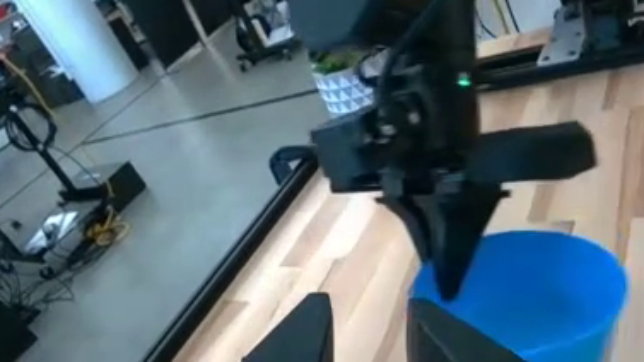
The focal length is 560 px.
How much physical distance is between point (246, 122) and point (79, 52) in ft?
8.16

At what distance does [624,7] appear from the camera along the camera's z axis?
0.65m

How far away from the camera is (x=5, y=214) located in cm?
388.9

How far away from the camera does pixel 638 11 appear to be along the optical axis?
2.298 ft

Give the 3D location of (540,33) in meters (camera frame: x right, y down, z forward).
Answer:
(0.317, -0.213, 0.818)

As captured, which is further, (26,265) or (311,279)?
(26,265)

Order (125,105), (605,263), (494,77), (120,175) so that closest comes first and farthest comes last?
(605,263)
(494,77)
(120,175)
(125,105)

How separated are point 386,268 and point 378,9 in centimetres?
30.9

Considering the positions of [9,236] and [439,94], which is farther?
[9,236]

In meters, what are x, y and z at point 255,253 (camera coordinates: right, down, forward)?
(-0.080, 0.088, 0.664)

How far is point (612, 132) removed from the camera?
563 millimetres

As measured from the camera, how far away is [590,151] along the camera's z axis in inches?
11.32

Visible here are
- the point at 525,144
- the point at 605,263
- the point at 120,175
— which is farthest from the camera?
the point at 120,175

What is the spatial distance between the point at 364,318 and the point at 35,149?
11.364 feet

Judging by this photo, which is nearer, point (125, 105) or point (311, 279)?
point (311, 279)

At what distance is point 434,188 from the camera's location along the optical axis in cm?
33.4

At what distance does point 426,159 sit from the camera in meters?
0.33

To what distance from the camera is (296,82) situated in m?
4.12

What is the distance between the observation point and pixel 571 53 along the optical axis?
693 millimetres

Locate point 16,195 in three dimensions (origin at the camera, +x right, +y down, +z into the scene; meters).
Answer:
(-2.271, 0.110, 4.093)

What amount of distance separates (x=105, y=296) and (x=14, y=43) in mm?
3623

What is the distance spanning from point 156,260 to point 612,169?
2547mm

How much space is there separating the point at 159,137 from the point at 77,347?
2.35 metres
